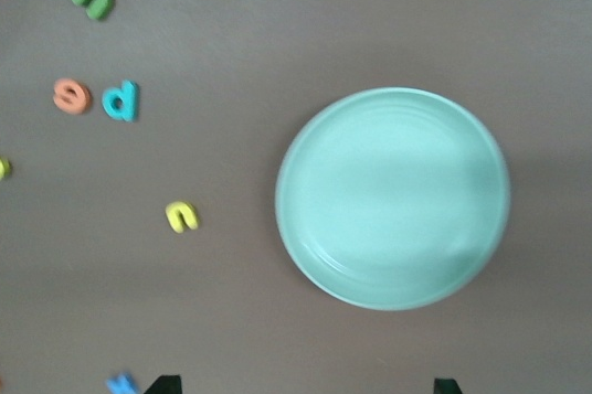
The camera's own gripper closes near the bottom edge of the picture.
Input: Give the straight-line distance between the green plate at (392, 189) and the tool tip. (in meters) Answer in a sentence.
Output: The green plate at (392, 189) lies roughly 0.250 m from the fingertips.
